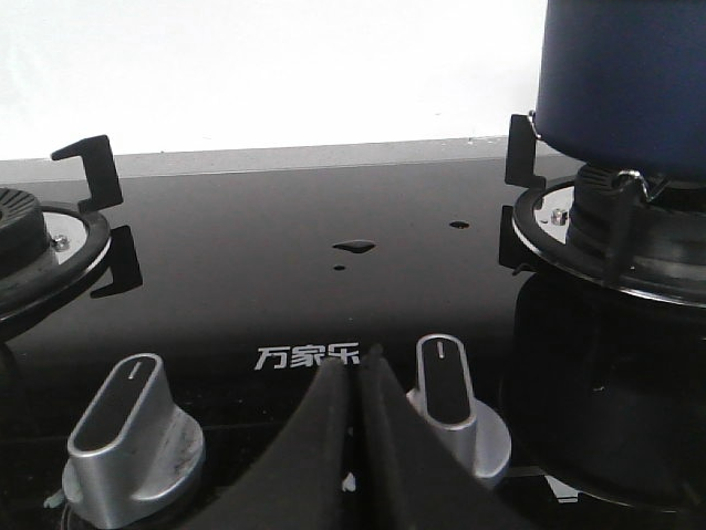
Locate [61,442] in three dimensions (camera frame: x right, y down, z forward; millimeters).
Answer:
(-109, 66, 209)

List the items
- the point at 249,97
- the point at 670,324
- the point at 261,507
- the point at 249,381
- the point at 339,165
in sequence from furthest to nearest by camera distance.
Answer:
the point at 249,97 > the point at 339,165 > the point at 670,324 > the point at 249,381 > the point at 261,507

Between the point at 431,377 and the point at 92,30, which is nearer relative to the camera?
the point at 431,377

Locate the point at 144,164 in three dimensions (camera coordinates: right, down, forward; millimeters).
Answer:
(-203, -98, 532)

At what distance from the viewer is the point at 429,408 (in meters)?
0.156

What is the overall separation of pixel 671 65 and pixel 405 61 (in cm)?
33.1

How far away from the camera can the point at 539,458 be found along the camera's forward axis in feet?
0.627

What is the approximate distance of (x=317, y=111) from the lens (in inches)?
21.58

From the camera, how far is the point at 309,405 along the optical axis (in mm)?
91

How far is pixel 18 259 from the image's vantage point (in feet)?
1.023

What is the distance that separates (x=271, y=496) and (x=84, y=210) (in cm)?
36.4

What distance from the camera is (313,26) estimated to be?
0.508 meters

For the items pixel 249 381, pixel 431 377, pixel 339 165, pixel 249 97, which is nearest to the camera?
pixel 431 377

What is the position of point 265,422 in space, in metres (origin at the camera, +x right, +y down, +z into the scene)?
(-0.034, 0.060, 0.212)

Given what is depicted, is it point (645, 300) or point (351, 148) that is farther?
point (351, 148)

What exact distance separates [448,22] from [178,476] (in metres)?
0.470

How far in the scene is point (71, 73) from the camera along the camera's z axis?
524 millimetres

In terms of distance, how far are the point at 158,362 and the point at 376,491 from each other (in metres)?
0.122

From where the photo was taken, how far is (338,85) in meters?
0.535

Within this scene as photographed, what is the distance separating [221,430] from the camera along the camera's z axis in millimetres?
209

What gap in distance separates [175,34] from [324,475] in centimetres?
52.5

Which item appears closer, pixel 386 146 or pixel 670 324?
pixel 670 324

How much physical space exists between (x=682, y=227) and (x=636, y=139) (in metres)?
0.055
